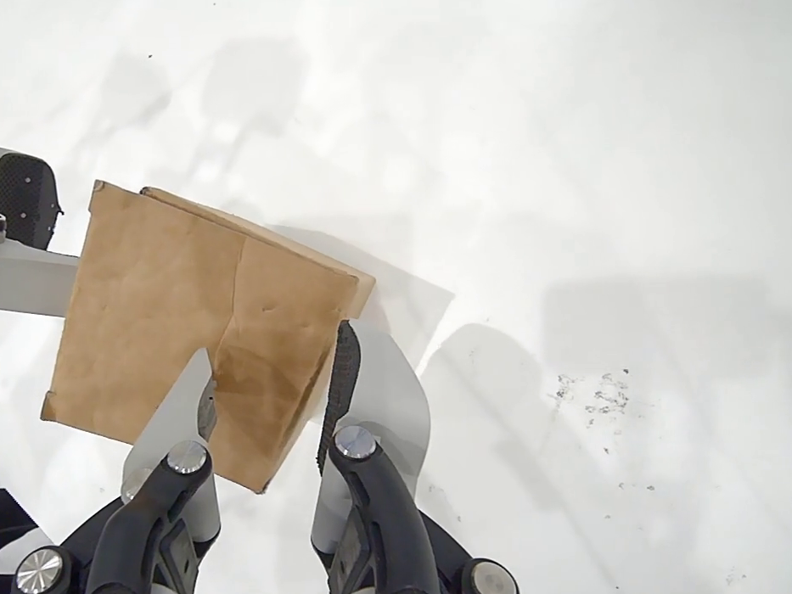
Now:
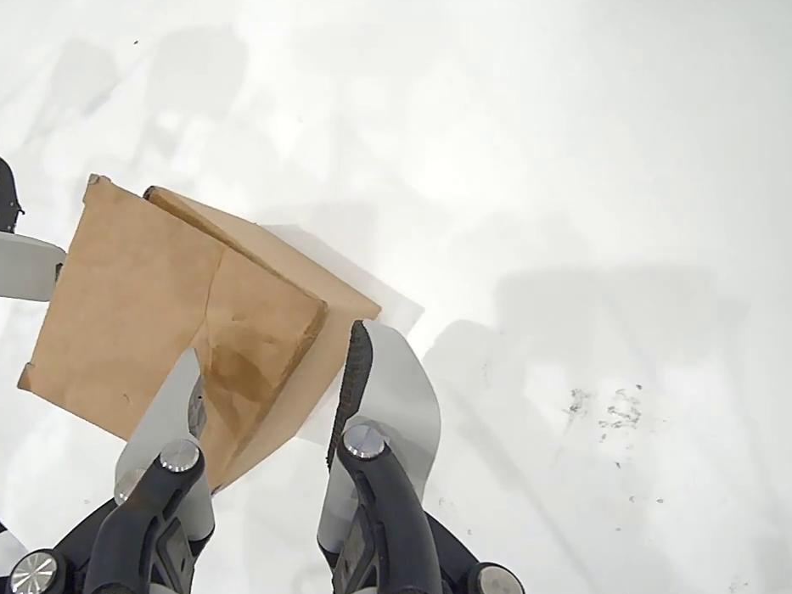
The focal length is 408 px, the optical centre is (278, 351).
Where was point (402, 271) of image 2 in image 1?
[430, 268]
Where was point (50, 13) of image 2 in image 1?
[89, 26]
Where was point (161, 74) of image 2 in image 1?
[194, 81]
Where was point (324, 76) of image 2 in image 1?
[352, 77]
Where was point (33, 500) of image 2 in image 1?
[64, 494]
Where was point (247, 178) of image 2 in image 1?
[276, 179]
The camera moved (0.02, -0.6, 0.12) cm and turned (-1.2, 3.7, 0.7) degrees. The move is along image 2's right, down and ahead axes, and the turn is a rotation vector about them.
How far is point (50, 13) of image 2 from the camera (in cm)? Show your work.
In image 1: (89, 26)
Lens distortion: too large to triangulate
Estimated depth ~ 29.2 cm
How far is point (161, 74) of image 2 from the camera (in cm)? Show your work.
In image 1: (194, 81)
Lens distortion: too large to triangulate
Estimated depth ~ 24.2 cm
